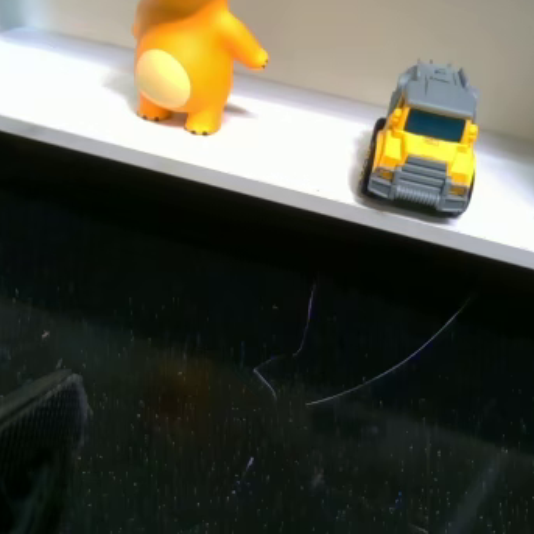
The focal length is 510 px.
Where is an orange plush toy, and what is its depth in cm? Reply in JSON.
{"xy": [192, 36], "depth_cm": 31.1}
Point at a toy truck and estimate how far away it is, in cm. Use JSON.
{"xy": [421, 158], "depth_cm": 26.9}
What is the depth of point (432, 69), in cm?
30.5
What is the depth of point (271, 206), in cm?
46.4
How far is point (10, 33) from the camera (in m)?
0.481
